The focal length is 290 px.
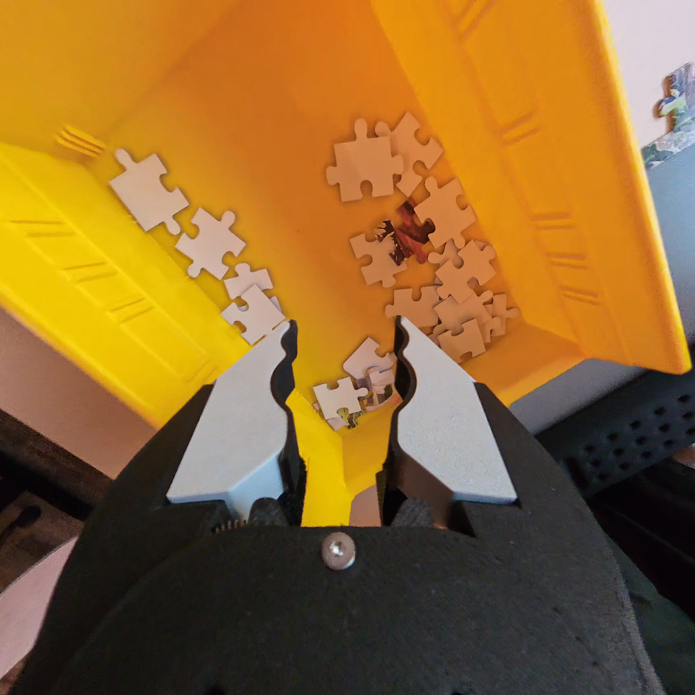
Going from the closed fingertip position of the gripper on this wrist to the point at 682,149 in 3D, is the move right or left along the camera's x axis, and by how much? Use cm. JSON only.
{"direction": "right", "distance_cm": 22.5}

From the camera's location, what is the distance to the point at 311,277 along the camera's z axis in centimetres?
20.7

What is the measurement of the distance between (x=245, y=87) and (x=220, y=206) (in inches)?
2.56

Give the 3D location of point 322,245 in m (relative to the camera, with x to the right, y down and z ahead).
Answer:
(-0.017, -0.070, 0.199)

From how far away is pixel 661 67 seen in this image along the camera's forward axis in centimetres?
17.7

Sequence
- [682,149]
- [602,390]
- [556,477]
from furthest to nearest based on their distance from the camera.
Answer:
[602,390], [682,149], [556,477]

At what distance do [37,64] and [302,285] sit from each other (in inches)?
5.80

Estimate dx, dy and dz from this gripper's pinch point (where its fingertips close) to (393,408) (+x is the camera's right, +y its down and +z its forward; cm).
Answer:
(4.0, 6.6, 9.6)

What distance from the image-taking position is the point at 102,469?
0.256 m

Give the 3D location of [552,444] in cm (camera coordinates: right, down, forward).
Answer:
(18.9, 8.9, 26.9)

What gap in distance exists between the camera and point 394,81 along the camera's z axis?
0.168 m

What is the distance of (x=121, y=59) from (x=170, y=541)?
20.4cm

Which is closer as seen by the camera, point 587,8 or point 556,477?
point 556,477

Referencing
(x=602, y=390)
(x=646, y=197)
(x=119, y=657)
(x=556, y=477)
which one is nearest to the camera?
(x=119, y=657)

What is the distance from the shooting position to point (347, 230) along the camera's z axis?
19.7cm

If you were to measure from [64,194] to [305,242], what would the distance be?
12.6cm

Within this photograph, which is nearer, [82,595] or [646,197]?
[82,595]

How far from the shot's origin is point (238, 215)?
0.617 ft

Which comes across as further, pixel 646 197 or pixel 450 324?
pixel 450 324

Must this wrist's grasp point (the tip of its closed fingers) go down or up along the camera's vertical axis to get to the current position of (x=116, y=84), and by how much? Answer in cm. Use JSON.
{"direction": "up", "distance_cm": 11.7}

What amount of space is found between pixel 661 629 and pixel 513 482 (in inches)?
11.92

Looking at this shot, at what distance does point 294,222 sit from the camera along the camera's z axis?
0.192 m

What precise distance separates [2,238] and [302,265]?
137mm

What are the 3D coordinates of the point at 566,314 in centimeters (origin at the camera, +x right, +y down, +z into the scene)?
(13.8, -2.1, 18.4)

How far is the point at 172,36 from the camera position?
0.144 metres

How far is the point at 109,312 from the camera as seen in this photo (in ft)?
0.440

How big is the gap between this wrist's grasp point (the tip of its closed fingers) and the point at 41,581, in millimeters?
1166
